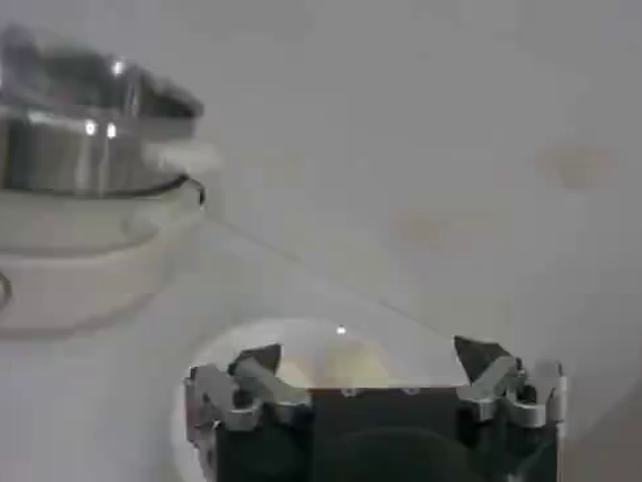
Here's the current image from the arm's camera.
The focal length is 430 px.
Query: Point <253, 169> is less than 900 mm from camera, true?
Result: yes
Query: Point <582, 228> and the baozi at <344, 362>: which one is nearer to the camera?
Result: the baozi at <344, 362>
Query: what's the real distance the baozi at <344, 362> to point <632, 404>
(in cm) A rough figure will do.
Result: 50 cm
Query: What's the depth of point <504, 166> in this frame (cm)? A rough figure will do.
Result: 61 cm
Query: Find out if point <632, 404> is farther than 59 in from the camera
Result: no
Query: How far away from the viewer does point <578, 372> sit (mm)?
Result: 669 mm
